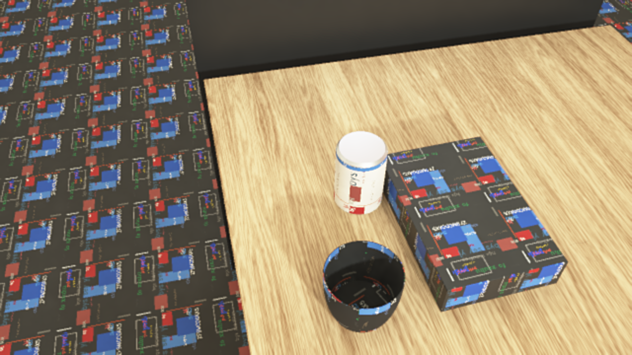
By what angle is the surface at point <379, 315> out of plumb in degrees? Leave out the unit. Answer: 3
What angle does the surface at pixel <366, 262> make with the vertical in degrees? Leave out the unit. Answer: 9
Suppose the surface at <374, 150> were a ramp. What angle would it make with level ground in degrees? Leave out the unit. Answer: 0
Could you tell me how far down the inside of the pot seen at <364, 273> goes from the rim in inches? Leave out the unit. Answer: 3
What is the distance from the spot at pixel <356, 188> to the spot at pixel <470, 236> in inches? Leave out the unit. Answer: 7
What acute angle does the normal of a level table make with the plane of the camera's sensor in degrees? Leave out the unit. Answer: 46
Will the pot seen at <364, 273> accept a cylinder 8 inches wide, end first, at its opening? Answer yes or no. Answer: no
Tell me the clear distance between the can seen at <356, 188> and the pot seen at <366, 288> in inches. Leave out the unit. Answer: 4
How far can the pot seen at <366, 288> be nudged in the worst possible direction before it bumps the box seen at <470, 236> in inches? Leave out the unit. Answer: 2
